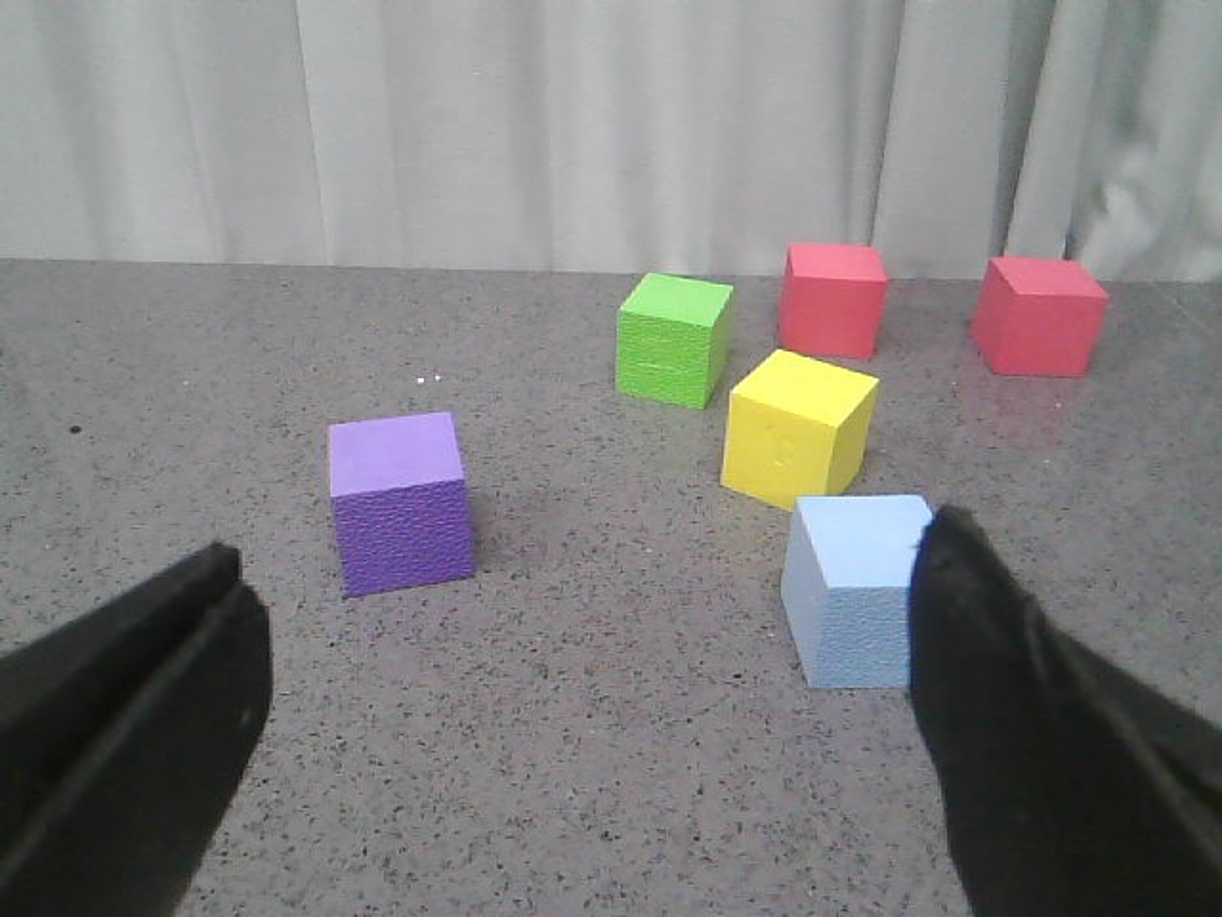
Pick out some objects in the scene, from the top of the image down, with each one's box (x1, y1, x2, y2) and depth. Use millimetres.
white curtain: [0, 0, 1222, 279], 708 mm
red cube: [779, 245, 888, 359], 628 mm
red cube: [970, 256, 1107, 376], 614 mm
green cube: [617, 273, 733, 409], 569 mm
yellow cube: [722, 350, 878, 510], 476 mm
purple cube: [328, 413, 474, 596], 421 mm
light blue cube: [781, 495, 932, 688], 385 mm

